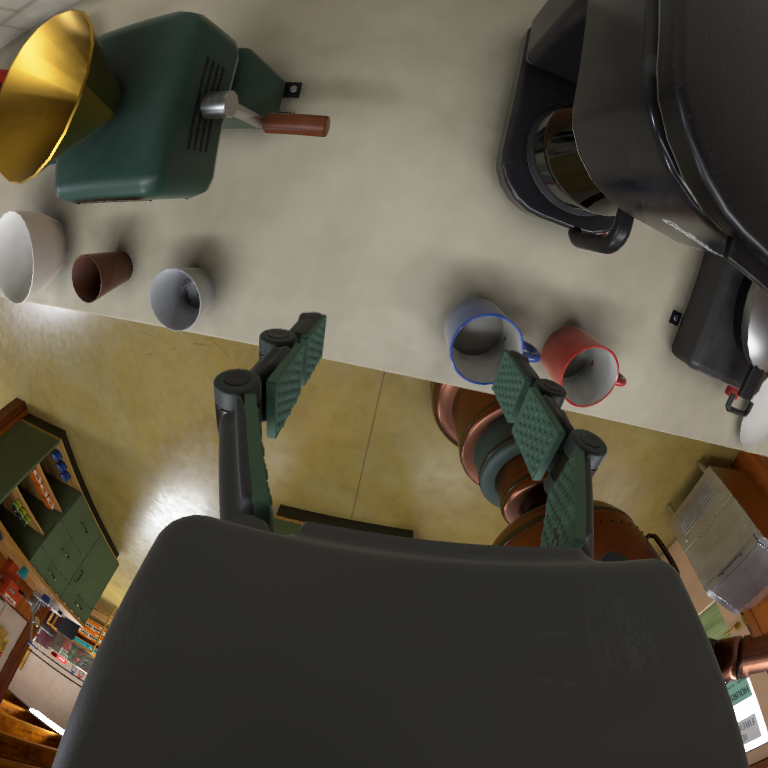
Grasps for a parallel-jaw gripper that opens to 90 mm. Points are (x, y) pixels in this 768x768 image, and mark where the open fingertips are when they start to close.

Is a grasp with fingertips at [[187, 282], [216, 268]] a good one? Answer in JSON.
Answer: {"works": true}

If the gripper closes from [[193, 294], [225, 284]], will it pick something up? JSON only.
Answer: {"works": true}

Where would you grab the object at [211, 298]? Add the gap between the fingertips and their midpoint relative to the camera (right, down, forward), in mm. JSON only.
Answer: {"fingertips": [[190, 285], [219, 273]], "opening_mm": 49, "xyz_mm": [-229, -133, 400]}

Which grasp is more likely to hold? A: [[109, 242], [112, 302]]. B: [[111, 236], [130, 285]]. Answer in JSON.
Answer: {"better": "A", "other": "slips"}

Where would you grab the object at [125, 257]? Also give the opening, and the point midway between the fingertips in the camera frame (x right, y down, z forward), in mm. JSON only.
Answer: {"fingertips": [[108, 244], [116, 297]], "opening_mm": 77, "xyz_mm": [-378, -157, 375]}

